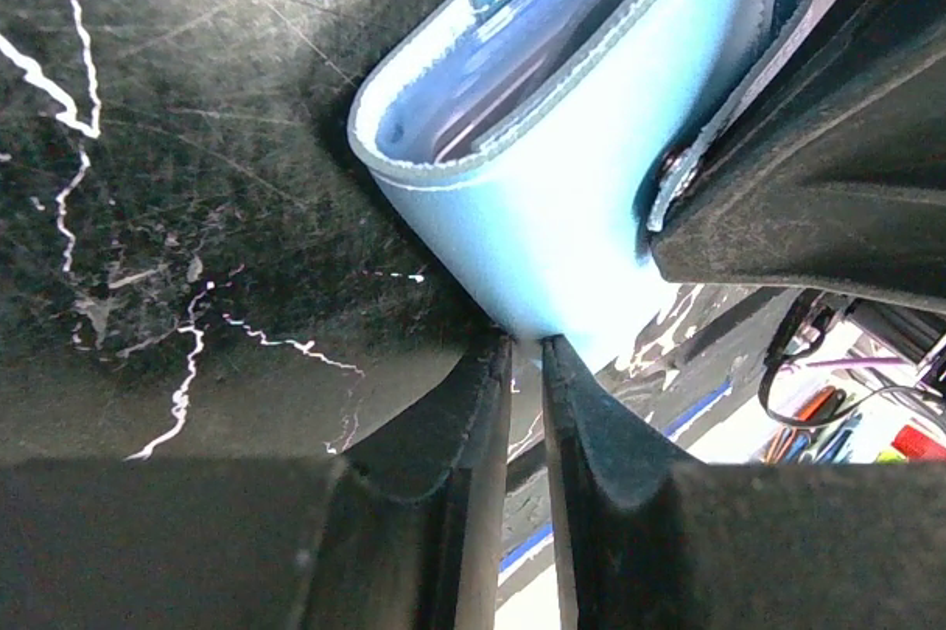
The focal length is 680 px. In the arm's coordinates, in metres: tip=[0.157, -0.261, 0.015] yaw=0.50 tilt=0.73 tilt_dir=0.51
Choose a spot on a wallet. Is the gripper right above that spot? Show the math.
Wallet: at (534, 108)
Where the gripper would land: (523, 343)
Error right in the image: about -0.008 m
Error up in the image: about 0.074 m
Image right, in the arm's axes = (cos(yaw), sin(yaw)) = (cos(0.50), sin(0.50)) = (0.878, 0.479)
Image up, in the arm's axes = (-sin(yaw), cos(yaw)) = (-0.479, 0.878)
Move = error right * image right + error up * image up = -0.008 * (0.878, 0.479) + 0.074 * (-0.479, 0.878) = (-0.042, 0.061) m
Target = tip + move = (0.157, -0.261) + (-0.042, 0.061) = (0.115, -0.200) m
Length of the move = sqrt((-0.042)^2 + 0.061^2) = 0.074 m
Lined up (within 0.02 m)? 0.074 >= 0.02, so no
